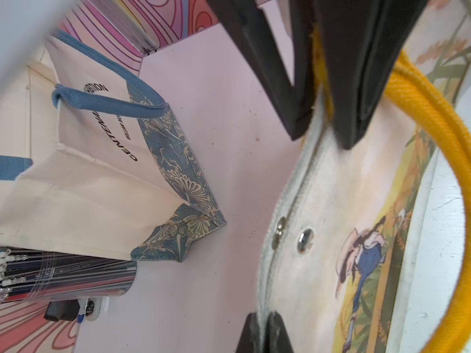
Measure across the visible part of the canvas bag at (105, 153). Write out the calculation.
Real size: about 27.8 cm
Edges: (94, 255), (116, 63)
Size in pixels = sqrt((116 - 94)^2 + (255 - 63)^2) = 193 px
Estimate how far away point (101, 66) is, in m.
0.360
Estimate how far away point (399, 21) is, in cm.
6.4
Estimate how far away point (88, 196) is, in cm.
23.0
